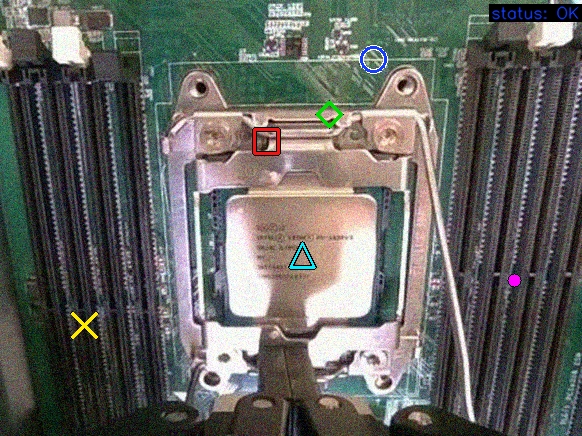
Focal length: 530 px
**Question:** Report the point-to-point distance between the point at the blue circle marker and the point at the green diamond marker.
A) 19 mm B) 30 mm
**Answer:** A

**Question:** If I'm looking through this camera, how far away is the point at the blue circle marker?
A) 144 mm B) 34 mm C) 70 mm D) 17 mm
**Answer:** A

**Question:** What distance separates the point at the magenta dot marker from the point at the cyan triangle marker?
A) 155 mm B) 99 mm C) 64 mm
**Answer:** C

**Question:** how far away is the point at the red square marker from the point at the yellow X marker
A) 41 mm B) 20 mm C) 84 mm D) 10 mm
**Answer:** C

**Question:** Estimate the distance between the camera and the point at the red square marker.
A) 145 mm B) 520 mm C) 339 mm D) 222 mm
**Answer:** A

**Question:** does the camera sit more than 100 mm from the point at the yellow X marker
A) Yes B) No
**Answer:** A

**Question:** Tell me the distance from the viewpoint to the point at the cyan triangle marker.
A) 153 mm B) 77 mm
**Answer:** A

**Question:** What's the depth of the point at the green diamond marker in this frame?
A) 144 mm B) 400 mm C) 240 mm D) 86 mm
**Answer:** A

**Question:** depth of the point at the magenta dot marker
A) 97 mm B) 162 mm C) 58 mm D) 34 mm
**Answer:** B

